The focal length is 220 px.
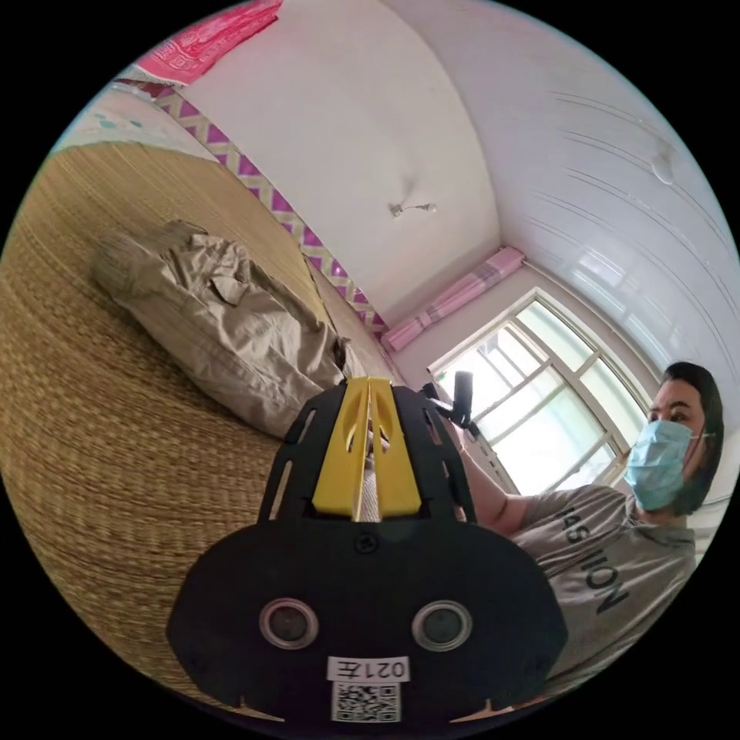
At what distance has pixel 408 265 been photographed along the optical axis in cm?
321.9

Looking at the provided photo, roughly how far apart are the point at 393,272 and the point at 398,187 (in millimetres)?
1312

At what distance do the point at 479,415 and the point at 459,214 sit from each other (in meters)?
3.218

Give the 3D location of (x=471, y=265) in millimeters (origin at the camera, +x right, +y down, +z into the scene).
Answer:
(1920, -2177, 3664)

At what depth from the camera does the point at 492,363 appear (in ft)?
10.909

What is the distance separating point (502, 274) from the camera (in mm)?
3383

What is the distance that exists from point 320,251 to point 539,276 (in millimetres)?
3922

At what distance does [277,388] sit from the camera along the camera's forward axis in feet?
1.233

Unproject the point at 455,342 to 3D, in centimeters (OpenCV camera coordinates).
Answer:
(137.3, -57.8, 345.2)

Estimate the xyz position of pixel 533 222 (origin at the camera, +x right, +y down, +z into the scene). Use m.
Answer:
(2.596, -2.493, 2.370)

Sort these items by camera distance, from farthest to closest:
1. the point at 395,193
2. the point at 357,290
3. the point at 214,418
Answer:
the point at 357,290
the point at 395,193
the point at 214,418

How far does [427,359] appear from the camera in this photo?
3.559m

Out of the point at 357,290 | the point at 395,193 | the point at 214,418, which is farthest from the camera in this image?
the point at 357,290

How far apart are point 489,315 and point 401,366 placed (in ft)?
5.917

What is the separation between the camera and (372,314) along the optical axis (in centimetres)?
369.9

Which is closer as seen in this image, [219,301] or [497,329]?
[219,301]

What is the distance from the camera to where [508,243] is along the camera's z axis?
3.370 m

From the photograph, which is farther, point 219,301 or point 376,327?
point 376,327

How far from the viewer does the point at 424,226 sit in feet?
9.050

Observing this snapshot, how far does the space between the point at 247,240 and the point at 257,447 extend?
2.810 ft

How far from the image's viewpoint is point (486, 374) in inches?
129.39

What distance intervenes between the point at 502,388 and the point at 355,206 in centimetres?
335.2

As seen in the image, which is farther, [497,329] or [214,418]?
[497,329]
